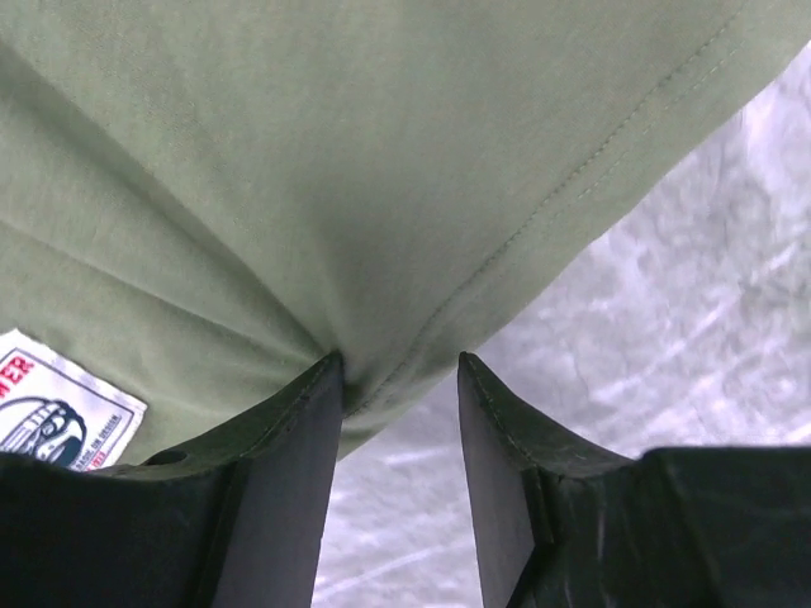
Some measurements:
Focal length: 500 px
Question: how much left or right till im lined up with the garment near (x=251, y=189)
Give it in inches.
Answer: 1.3 in left.

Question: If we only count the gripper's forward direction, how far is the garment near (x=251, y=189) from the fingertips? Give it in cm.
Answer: ~1.0 cm.

